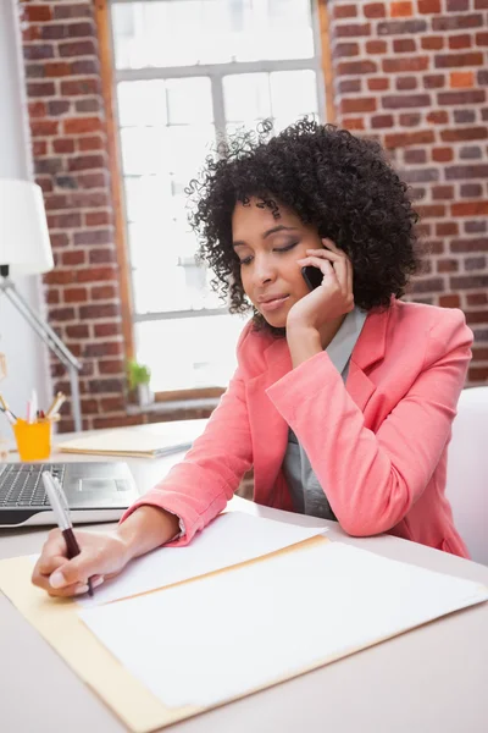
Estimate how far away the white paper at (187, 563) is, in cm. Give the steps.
Opposite edges: (82, 606), (315, 529)
Real size: about 28.6 cm
Apparent size = sqrt((315 - 82)^2 + (606 - 529)^2) = 245 px
Focal length: about 670 px
Depth = focal length * real size / apparent size = 670 * 28.6 / 245 = 78.2 cm
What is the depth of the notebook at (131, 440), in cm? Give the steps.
Opposite edges: (55, 449), (202, 432)
Real size: about 35.5 cm
Apparent size = sqrt((202 - 55)^2 + (449 - 432)^2) = 148 px
Depth = focal length * real size / apparent size = 670 * 35.5 / 148 = 160.7 cm
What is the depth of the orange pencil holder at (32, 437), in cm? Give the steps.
Opposite edges: (37, 420), (36, 461)
Real size: about 9.3 cm
Apparent size = sqrt((37 - 36)^2 + (461 - 420)^2) = 41 px
Depth = focal length * real size / apparent size = 670 * 9.3 / 41 = 152.0 cm
